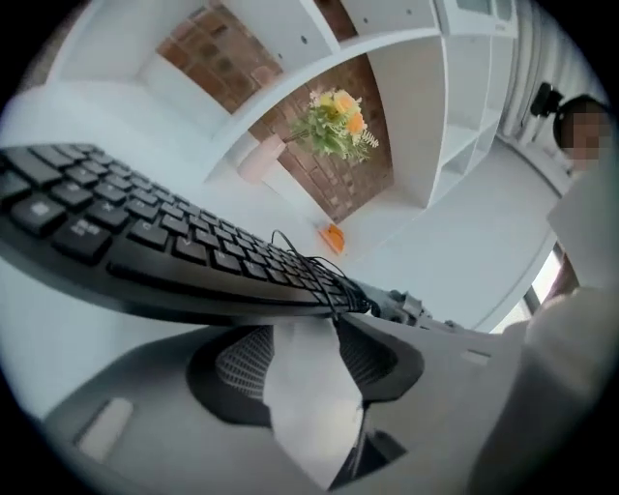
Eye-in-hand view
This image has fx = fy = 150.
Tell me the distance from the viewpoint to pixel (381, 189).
88.5 centimetres
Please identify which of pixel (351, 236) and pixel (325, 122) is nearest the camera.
pixel (325, 122)
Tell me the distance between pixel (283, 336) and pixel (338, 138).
32.6 centimetres
